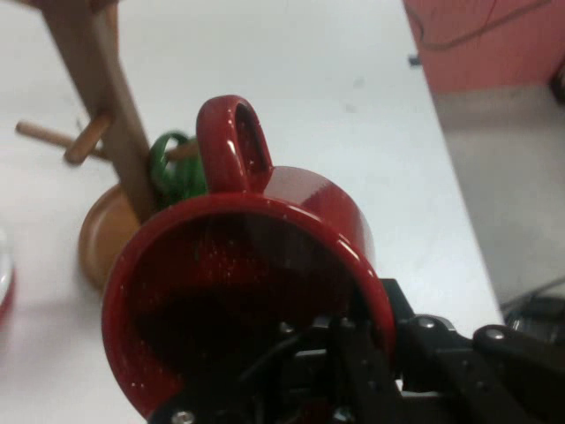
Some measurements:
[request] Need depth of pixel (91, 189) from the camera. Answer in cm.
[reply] 53.5 cm
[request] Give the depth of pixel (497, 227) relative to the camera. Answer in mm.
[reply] 1216 mm
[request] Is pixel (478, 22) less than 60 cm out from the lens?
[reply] no
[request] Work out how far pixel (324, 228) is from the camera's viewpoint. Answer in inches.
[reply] 5.7 in
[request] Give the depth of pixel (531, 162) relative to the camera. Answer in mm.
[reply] 1308 mm
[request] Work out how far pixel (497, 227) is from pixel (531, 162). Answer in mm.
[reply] 215 mm
